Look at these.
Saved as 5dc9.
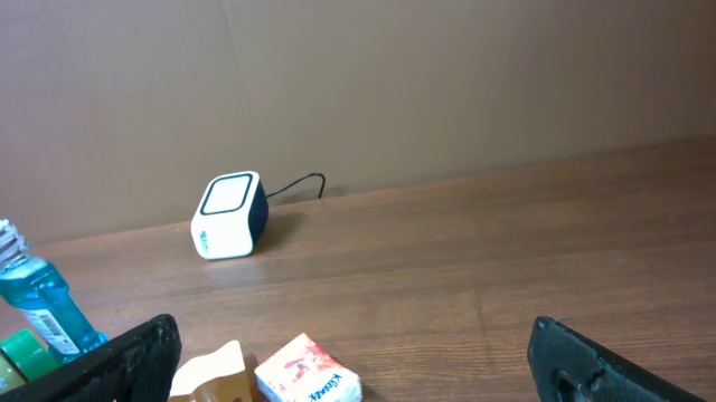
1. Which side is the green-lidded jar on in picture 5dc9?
left
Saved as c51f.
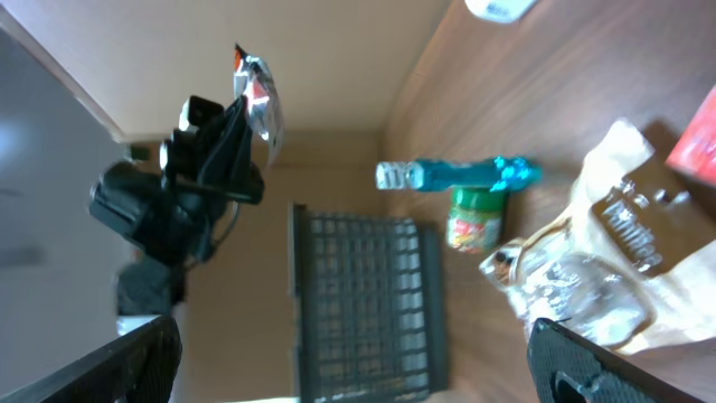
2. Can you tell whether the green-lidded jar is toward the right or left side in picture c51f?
right
